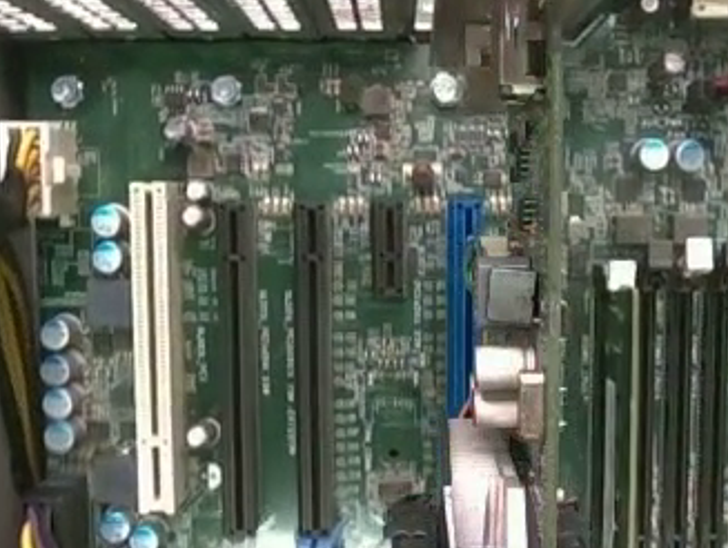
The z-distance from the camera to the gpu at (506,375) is fourteen centimetres.
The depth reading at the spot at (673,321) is twenty-three centimetres.
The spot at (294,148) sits twenty-four centimetres from the camera.
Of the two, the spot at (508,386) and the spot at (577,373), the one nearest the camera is the spot at (508,386).
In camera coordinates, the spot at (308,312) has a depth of twenty-four centimetres.
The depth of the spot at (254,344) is twenty-four centimetres.
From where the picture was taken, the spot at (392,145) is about twenty-four centimetres away.
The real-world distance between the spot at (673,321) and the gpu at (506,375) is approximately eleven centimetres.
